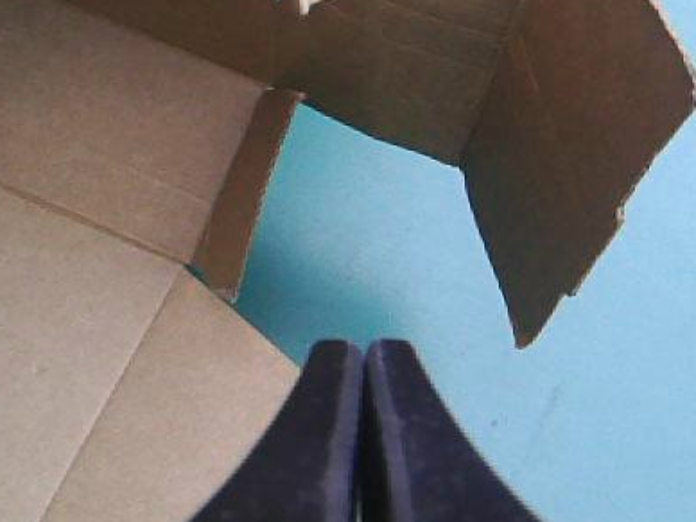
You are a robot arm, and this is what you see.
Operator: Work out how far the surface at 420,368 is from the camera's viewpoint.
Robot: 109 mm.
Operator: Find the depth of the surface at 334,329.
Robot: 473 mm.
Operator: what's the real distance the surface at 305,219 to the surface at 415,499
Robot: 421 mm.
Operator: Estimate the real-world distance between the surface at 420,368 and the surface at 359,329.
Robot: 367 mm.
Operator: dist the surface at 293,513 to the surface at 583,313?
Robot: 440 mm.
